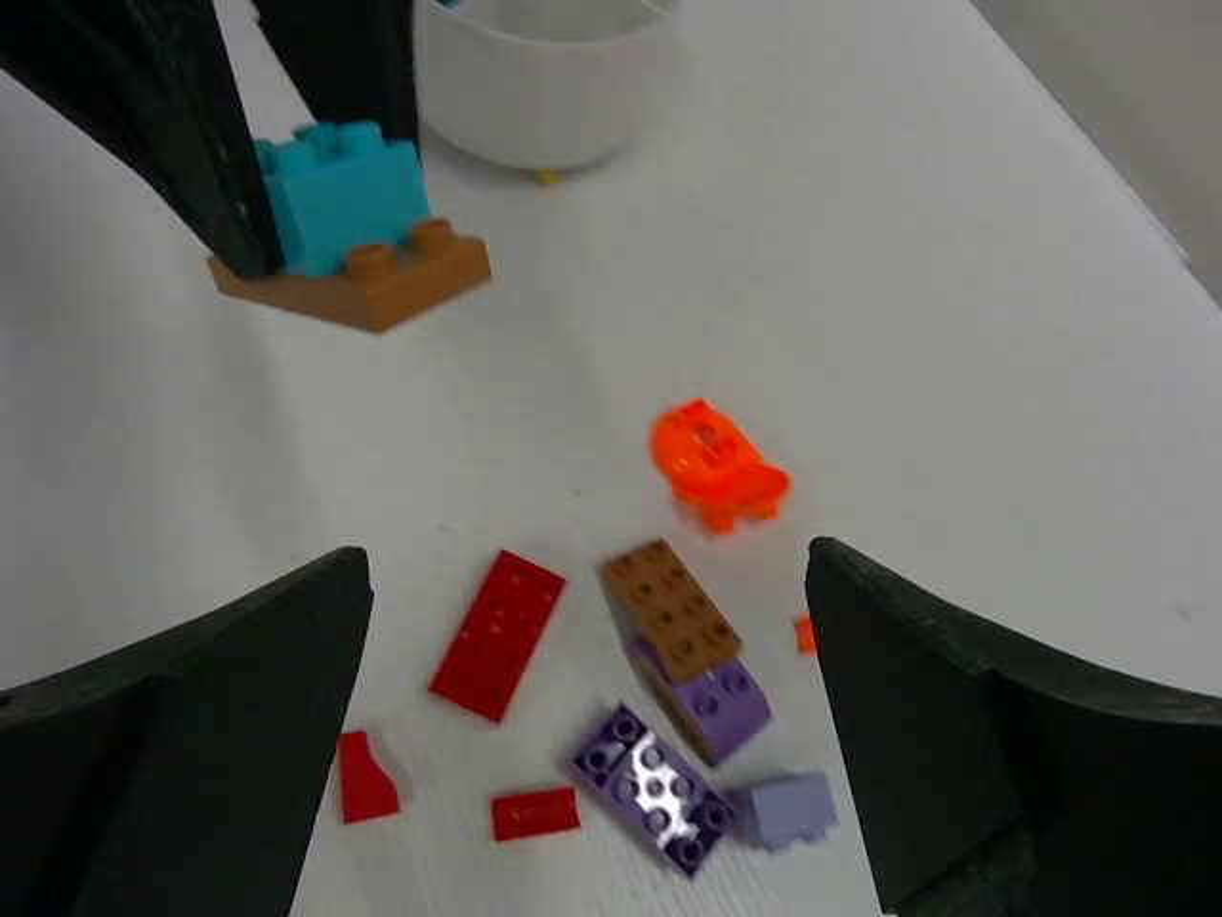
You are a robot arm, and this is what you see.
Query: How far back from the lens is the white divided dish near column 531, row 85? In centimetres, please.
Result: approx. 35.4 centimetres
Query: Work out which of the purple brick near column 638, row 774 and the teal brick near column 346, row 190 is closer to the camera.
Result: the teal brick
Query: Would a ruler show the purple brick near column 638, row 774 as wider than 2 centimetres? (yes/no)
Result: yes
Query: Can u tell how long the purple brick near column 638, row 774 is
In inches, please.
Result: approx. 2.4 inches
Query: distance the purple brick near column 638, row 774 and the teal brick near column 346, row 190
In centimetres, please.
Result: approx. 23.1 centimetres
